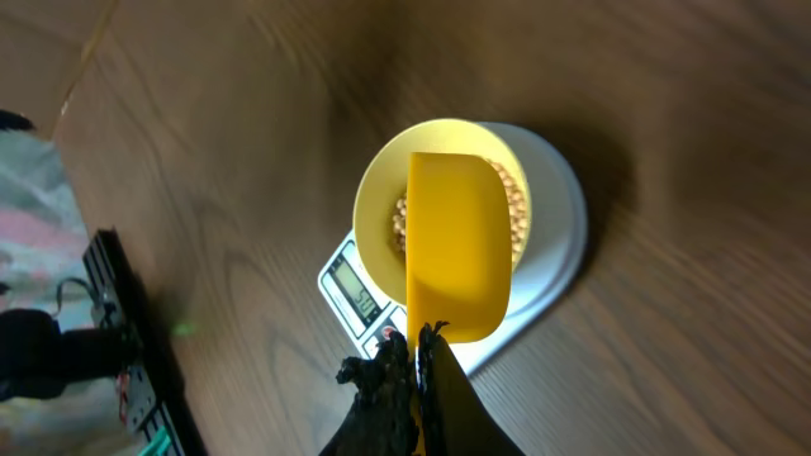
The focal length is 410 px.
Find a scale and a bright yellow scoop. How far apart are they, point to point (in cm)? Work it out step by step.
Scale: pixel (370, 314), depth ≈ 34.1 cm
Bright yellow scoop: pixel (458, 227), depth ≈ 11.1 cm
Offset across the image ≈ 8.4 cm
Depth offset = 34.1 - 11.1 = 23.0 cm
Total distance = √(offset across the image² + depth offset²) = √(8.4² + 23.0²) = 24.5 cm
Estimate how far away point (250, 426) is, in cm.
42.2
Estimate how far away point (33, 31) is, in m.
0.70
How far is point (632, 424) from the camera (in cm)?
25.2
